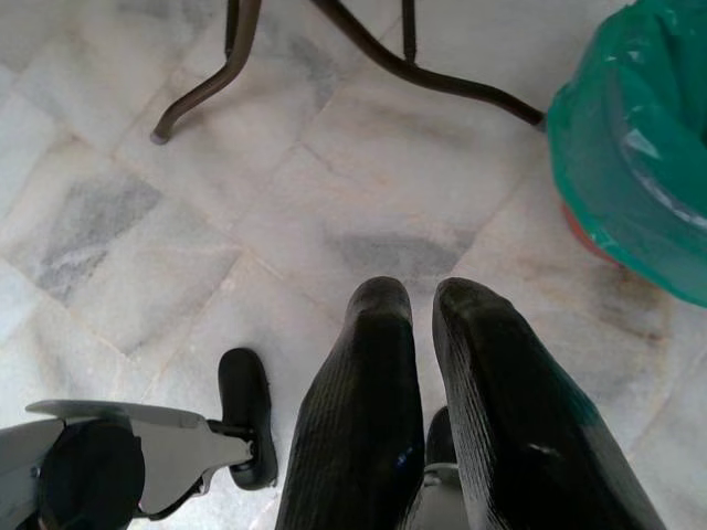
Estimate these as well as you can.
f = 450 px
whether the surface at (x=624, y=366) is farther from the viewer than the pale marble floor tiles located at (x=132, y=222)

no

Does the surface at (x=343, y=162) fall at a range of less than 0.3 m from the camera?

no

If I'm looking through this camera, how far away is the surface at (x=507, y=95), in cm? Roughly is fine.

62 cm

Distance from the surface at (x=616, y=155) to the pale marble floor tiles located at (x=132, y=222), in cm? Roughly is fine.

71 cm

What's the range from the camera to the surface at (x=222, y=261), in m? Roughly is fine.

0.71 m

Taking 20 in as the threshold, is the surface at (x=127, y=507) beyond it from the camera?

no

